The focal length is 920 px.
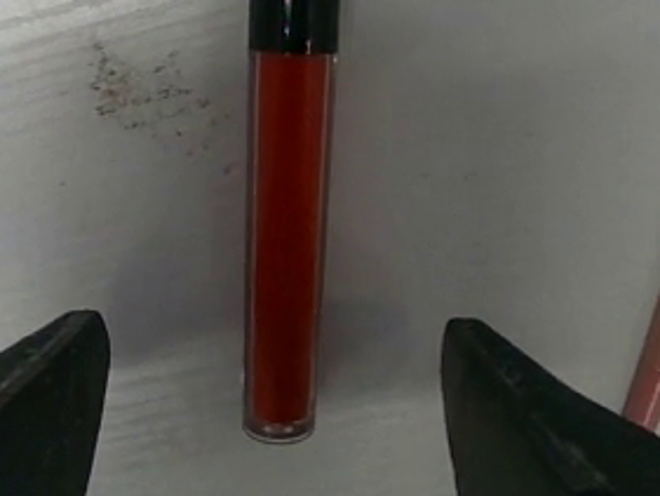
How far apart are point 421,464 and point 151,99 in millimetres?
82

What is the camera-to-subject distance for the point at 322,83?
0.453ft

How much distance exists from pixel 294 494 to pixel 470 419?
0.06m

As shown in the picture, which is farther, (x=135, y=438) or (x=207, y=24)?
(x=135, y=438)

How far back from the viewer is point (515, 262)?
15.8 cm

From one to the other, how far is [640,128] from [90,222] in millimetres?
92

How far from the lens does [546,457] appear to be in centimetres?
8.9

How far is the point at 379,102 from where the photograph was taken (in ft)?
0.48

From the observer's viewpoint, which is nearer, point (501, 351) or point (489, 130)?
point (501, 351)

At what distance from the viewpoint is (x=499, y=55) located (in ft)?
0.48

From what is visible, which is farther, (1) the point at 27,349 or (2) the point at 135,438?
(2) the point at 135,438

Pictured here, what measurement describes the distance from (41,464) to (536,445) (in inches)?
2.39

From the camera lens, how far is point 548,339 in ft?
0.54

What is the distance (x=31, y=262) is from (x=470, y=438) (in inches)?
3.05

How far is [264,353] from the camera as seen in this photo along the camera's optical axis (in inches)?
5.98

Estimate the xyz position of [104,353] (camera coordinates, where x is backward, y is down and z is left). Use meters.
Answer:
(-0.147, 0.017, 0.036)

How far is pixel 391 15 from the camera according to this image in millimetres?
142

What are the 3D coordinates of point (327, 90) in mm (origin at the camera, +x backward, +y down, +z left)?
(-140, -24, 0)

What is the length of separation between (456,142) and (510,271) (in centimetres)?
2.5

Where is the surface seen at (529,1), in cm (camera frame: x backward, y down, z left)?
(-14.3, -3.9, -3.1)

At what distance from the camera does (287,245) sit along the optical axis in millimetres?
145
